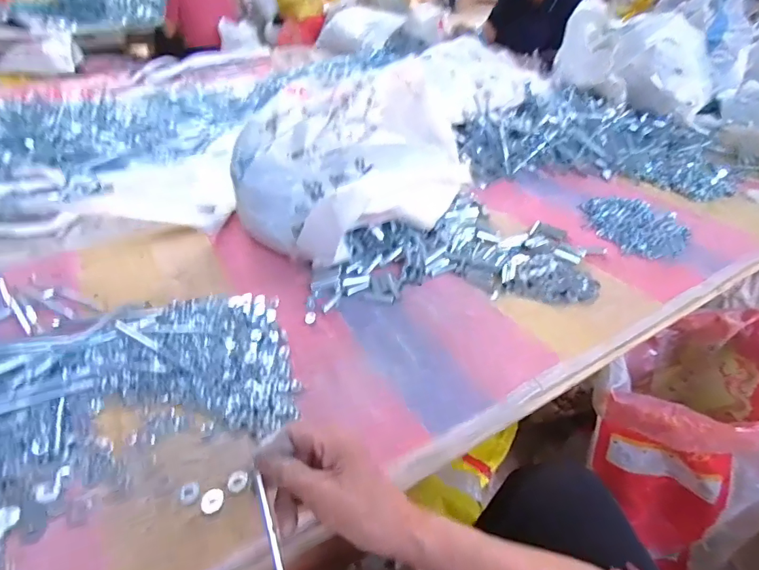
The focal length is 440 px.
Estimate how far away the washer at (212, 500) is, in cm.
40.5
